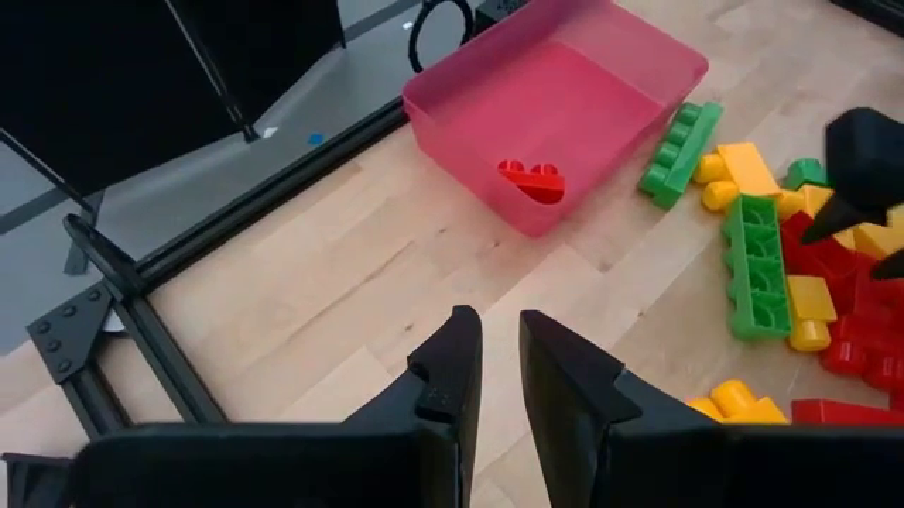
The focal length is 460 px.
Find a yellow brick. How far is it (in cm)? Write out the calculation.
Location: (808, 288)
Opposite edges: (790, 298), (831, 298)
Apparent span = 831 − 790 = 41 px
True span ≈ 3.2 cm
Depth = focal length × true span ÷ apparent span = 460 × 3.2 ÷ 41 = 35.9 cm
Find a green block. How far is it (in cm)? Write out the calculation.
Location: (680, 153)
Opposite edges: (662, 141), (699, 160)
Apparent span = √((699 − 662)² + (160 − 141)²) = 42 px
True span ≈ 3.8 cm
Depth = focal length × true span ÷ apparent span = 460 × 3.8 ÷ 42 = 41.6 cm
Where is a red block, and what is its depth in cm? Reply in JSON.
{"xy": [817, 411], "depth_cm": 33.1}
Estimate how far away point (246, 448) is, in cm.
3.5
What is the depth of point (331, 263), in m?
0.407
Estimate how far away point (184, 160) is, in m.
1.599
